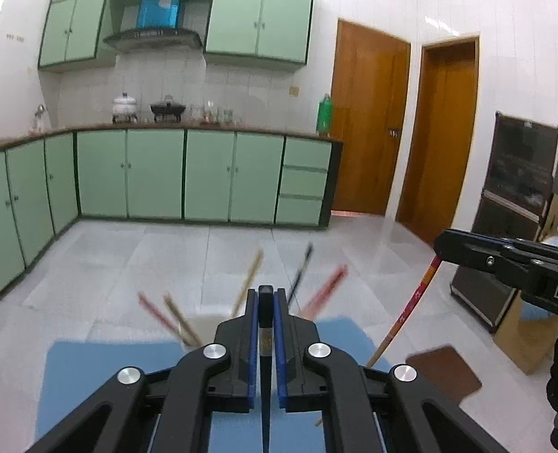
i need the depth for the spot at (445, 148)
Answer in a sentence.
The distance between the lens and the spot at (445, 148) is 222cm.

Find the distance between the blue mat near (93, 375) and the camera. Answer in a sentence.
The distance between the lens and the blue mat near (93, 375) is 31cm.

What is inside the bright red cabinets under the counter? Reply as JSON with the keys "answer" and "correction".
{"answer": null, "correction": "The cabinets under the counter are pale green, not bright red, and they are closed, so their contents can't be seen."}

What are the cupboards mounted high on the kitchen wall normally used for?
Storing dishes and food

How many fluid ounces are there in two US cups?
16 fluid ounces

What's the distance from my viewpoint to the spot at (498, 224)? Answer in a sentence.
From the lens, the spot at (498, 224) is about 120cm away.

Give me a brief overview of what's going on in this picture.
Black robotic grippers reach into view in a kitchen lined with cabinets and a long counter. One at the right is by a thin stick, and several blurry sticks lean around a pale holder over a mat. Doors stand at the back of the room.

